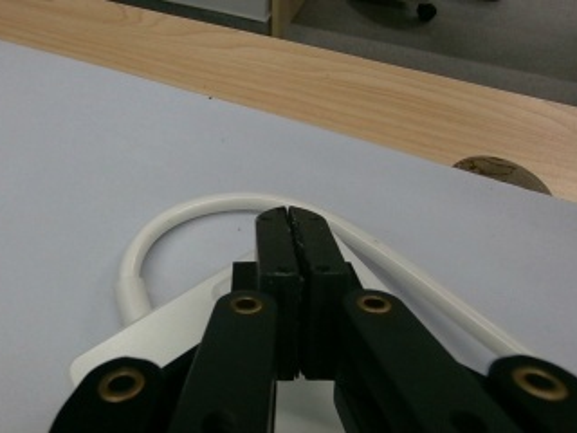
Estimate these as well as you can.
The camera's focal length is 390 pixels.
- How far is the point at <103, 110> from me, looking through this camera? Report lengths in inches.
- 7.4 inches
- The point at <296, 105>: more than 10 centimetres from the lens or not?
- yes
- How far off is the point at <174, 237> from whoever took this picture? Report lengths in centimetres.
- 14.9 centimetres
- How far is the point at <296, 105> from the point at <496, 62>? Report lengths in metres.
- 1.395 metres
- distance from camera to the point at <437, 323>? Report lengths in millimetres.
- 134 millimetres
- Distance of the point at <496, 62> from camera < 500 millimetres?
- no
